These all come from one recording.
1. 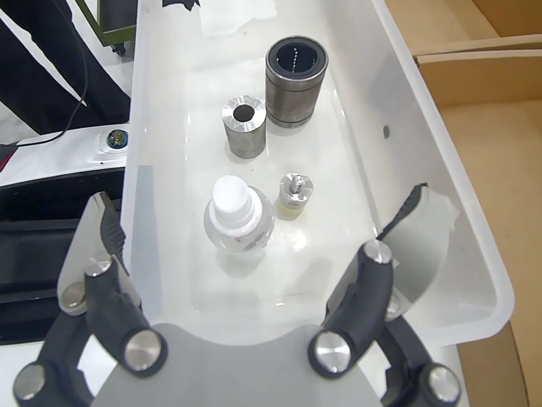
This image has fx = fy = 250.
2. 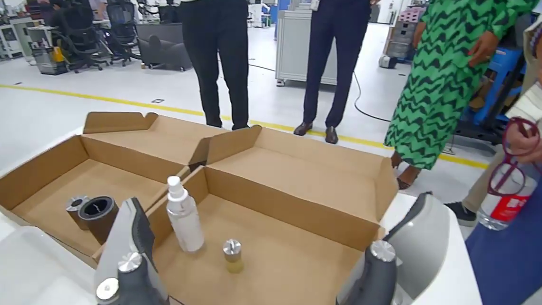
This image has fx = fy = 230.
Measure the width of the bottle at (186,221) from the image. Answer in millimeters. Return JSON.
{"answer_mm": 38}
